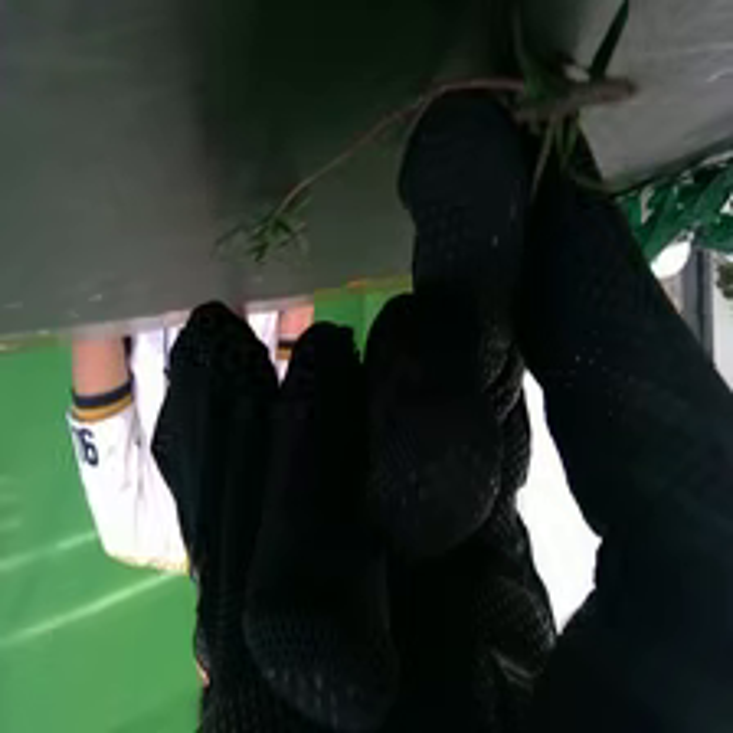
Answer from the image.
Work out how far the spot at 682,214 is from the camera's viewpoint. 6.3 in
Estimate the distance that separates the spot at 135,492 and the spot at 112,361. 6.3 in
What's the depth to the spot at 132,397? 28.6 in
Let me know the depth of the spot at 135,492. 29.7 in
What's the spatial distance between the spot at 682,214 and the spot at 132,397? 32.9 in
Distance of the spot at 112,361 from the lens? 27.6 in
